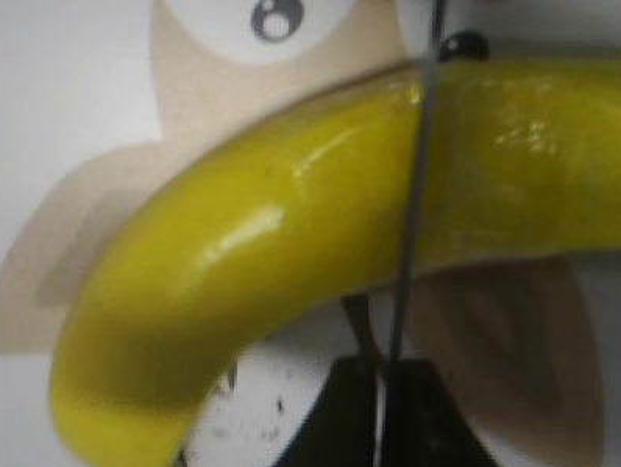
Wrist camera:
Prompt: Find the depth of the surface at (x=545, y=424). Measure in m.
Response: 0.167

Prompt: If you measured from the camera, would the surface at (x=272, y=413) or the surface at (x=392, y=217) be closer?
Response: surface at (x=392, y=217)

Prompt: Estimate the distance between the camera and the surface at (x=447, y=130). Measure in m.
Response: 0.128

